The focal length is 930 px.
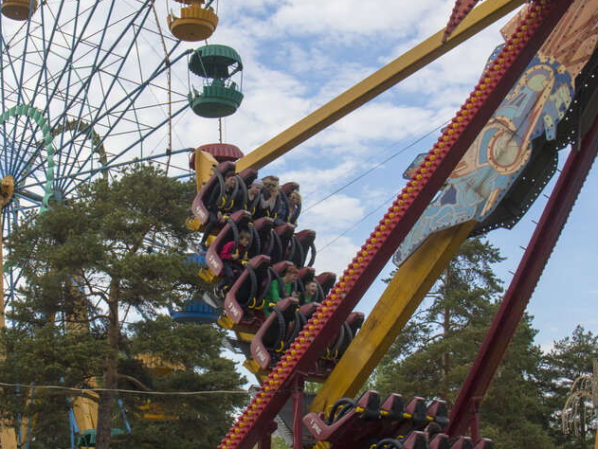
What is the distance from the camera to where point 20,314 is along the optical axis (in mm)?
25285

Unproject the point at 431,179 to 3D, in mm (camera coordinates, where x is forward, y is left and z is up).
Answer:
(14192, -2033, 689)

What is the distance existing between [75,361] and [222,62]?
39.8 feet

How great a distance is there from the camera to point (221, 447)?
14913 mm

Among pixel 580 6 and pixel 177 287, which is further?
pixel 177 287

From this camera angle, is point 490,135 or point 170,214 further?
point 170,214

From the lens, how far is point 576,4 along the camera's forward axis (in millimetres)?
15013

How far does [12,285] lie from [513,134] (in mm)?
21543

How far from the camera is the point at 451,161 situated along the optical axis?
14151mm

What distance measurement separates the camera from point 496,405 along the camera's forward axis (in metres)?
34.5

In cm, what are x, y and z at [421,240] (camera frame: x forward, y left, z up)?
(1590, -210, -27)

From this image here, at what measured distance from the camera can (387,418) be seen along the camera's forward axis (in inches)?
551

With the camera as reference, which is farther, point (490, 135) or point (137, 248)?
point (137, 248)

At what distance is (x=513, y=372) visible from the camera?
36.2 m

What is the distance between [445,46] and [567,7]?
3335 millimetres

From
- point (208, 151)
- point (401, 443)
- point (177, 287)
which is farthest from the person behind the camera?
point (177, 287)

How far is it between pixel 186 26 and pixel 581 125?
1797cm

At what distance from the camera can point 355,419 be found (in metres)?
13.7

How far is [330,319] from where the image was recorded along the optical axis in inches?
567

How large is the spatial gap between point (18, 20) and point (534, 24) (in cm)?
2678

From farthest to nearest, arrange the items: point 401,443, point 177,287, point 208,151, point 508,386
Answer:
point 508,386
point 177,287
point 208,151
point 401,443

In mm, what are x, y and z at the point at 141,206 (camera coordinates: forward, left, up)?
(26315, 4383, 491)

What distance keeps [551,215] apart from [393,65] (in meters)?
4.01
